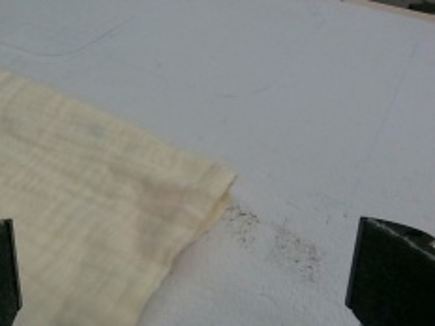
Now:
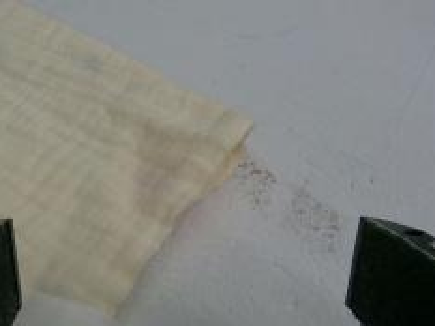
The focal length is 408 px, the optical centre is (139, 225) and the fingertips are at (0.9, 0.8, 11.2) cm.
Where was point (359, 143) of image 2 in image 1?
[331, 183]
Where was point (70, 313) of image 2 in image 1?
out of view
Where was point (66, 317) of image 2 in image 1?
out of view
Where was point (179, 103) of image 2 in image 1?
[171, 161]
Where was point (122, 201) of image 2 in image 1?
[125, 246]
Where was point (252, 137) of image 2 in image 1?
[236, 185]
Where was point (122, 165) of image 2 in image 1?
[124, 216]
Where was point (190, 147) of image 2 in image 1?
[183, 198]
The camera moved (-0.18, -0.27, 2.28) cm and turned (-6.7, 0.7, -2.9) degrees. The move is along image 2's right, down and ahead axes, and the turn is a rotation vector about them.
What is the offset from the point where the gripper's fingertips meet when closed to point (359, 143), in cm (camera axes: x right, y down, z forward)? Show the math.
Match in image 1: (331, 183)
Lens distortion: small
Corrected for the turn = (331, 183) rotated by (6.7, -0.7, 2.9) degrees = (331, 144)
Shift in x = 331 - 359 = -28 px
Pixels from centre = 331 - 139 = 192 px
Depth = (focal length * move right - pixels from centre * move ahead) / shift = (408 * (-0.18) - 192 * 2.28) / (-28) = (-73.44 - 437.76) / (-28) = -511.2 / (-28) = 18.3 cm
Right of the camera = (x - centre x) * depth / focal length = (359 - 139) * 18.3 / 408 = 9.9 cm
Down from the camera = (y - centre y) * depth / focal length = (143 - 225) * 18.3 / 408 = -3.7 cm
Offset = (right, down, depth) - fingertips = (9.9, -3.7, 18.3) - (0.9, 0.8, 11.2) = (9.0, -4.5, 7.1) cm
Between the fingers? no
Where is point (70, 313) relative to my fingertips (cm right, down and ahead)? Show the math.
Match in image 1: out of view, so can't triangulate
Depth by eye: about 11.8 cm
Right of the camera = (x - centre x) * depth / focal length = (70 - 139) * 11.8 / 408 = -2.0 cm
Down from the camera = (y - centre y) * depth / focal length = (313 - 225) * 11.8 / 408 = 2.5 cm
Offset = (right, down, depth) - fingertips = (-2.0, 2.5, 11.8) - (0.9, 0.8, 11.2) = (-2.9, 1.7, 0.6) cm
Between the fingers? no
